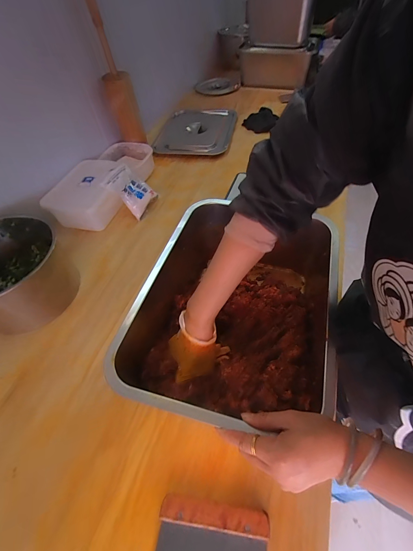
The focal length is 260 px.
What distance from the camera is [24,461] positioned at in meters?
0.438

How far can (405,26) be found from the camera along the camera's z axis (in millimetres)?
157

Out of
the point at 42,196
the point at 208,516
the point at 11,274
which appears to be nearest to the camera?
the point at 208,516

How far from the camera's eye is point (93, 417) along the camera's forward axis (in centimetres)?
46.5

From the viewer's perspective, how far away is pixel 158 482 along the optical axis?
40.0cm

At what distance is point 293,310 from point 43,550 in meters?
0.505

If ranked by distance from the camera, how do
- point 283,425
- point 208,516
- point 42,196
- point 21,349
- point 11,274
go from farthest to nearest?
point 42,196 → point 11,274 → point 21,349 → point 208,516 → point 283,425

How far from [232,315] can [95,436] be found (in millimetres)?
307

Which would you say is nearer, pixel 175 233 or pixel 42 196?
pixel 175 233

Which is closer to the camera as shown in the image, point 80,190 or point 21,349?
point 21,349

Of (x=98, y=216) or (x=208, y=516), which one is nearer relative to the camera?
(x=208, y=516)

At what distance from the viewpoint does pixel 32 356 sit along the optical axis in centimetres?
54.4

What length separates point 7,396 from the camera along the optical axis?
1.635 ft

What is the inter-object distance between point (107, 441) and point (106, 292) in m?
0.317

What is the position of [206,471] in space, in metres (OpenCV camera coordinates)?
(0.004, 0.307, 0.401)

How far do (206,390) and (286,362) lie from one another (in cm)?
13.1

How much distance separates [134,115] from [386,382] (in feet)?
3.998

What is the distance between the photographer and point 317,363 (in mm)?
356

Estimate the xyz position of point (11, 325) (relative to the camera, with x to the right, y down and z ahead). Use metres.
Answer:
(-0.389, 0.102, 0.555)

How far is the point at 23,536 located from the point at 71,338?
11.82 inches

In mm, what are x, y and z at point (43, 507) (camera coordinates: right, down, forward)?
(-238, 343, 401)

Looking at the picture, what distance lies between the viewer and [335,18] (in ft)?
6.038

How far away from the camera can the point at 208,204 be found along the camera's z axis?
537 mm
